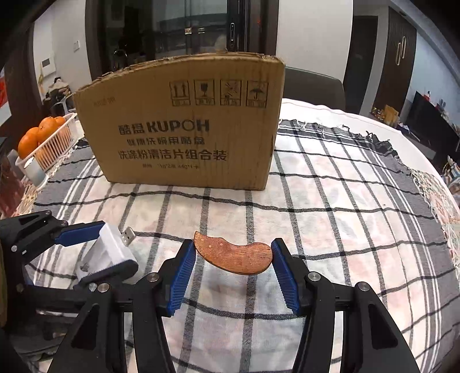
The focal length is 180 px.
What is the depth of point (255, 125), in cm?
14.9
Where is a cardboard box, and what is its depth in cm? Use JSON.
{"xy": [187, 121], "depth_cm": 14.9}
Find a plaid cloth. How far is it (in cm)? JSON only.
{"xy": [347, 209], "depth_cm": 20.2}
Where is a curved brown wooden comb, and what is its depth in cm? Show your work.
Location: (249, 259)
Edges: (196, 249), (271, 262)
Apparent size = √((271 - 196)² + (262 - 249)²) = 76 px
True size ≈ 5.0 cm
Depth = focal length · true size / apparent size = 180 · 5.0 / 76 = 11.8 cm
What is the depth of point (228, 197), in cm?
21.0
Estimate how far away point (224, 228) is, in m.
0.18
